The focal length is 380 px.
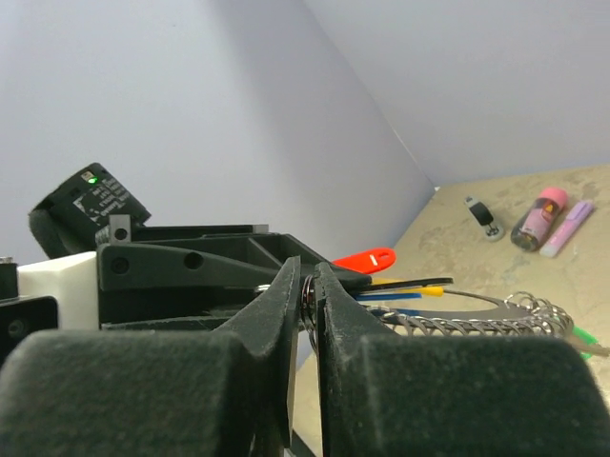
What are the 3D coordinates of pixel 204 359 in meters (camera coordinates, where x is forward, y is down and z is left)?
(0.037, 0.013, 0.011)

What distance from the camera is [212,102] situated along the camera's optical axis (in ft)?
2.558

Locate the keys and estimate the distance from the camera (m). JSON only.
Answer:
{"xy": [367, 260], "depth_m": 0.192}

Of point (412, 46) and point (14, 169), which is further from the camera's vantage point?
point (412, 46)

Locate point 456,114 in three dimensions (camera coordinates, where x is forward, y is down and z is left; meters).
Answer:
(0.822, -0.263, -0.320)

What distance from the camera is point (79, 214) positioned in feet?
0.759

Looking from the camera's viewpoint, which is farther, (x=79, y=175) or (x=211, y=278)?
(x=79, y=175)

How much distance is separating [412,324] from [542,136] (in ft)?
2.441

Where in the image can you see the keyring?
(477, 323)

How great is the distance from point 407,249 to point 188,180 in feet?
1.713

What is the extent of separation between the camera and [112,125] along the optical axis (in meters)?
0.697

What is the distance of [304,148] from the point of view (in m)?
0.876

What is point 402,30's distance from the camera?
759 millimetres

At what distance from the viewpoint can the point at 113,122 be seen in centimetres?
69.8

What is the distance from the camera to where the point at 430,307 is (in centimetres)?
70.0

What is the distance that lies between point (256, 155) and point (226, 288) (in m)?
0.682

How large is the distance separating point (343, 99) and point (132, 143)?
0.498 metres

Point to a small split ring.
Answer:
[310,298]

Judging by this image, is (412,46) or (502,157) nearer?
(412,46)

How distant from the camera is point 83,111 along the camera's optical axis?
2.215 feet
